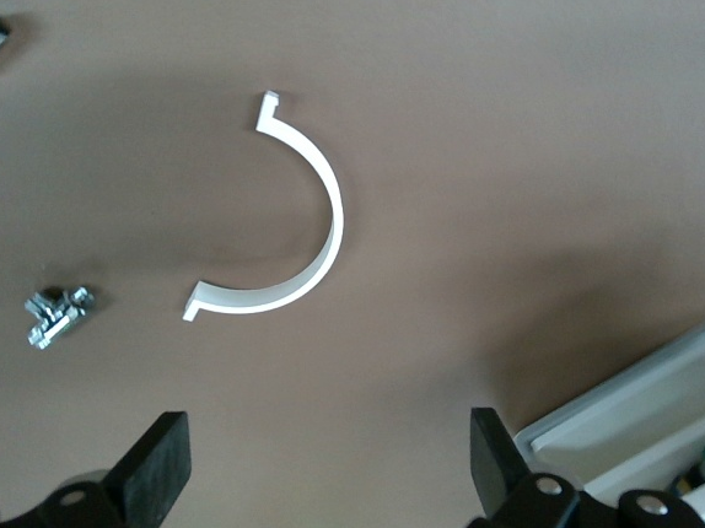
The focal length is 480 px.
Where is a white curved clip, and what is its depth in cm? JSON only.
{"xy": [215, 298], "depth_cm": 38.8}
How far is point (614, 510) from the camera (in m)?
0.101
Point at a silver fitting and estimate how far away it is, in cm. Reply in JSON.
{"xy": [57, 307], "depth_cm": 37.6}
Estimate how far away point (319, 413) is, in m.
0.469
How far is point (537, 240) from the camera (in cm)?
41.4
